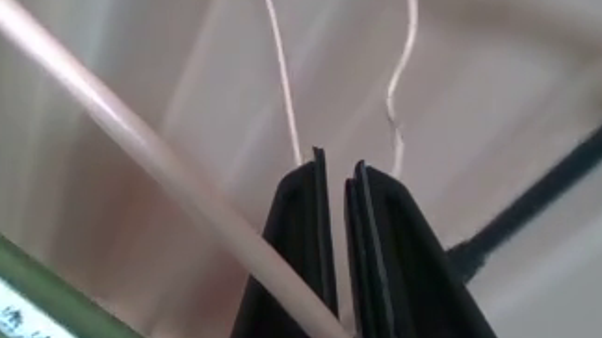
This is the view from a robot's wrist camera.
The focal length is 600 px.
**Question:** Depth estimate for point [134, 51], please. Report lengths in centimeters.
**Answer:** The depth is 65.5 centimeters.

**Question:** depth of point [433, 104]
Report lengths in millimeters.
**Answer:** 627 millimeters or so.

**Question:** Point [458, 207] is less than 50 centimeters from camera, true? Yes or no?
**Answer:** no

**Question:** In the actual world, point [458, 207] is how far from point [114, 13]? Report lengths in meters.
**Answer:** approx 0.451 meters

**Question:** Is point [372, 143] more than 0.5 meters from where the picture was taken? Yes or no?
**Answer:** yes

